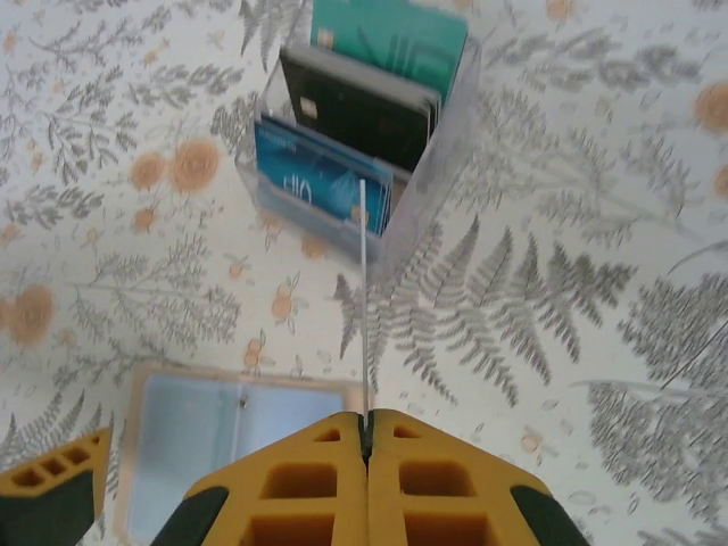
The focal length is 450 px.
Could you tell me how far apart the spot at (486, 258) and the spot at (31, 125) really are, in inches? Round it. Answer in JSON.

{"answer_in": 16}

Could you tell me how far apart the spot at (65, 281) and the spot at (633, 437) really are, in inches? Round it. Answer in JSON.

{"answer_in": 15}

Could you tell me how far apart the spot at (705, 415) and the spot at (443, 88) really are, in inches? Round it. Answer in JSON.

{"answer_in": 8}

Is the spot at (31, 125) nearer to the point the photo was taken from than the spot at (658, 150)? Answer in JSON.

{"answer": false}

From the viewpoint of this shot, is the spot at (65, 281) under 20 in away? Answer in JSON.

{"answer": true}

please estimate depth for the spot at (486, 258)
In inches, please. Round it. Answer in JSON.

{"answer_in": 10}

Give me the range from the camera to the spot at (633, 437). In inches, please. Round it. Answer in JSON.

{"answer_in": 8}

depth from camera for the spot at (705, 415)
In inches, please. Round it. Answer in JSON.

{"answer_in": 8}

